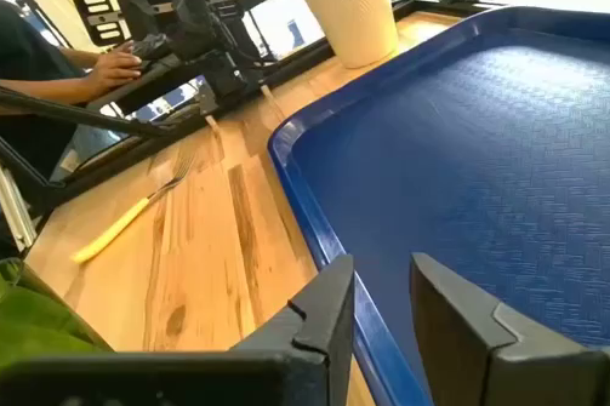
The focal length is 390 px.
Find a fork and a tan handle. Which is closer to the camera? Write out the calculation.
Fork: pixel (183, 164), depth ≈ 58.6 cm
Tan handle: pixel (96, 245), depth ≈ 47.3 cm
Comparison: 47.3 < 58.6
Closer: tan handle
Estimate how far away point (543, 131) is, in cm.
31.6
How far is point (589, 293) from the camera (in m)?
0.204
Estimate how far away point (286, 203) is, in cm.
39.0
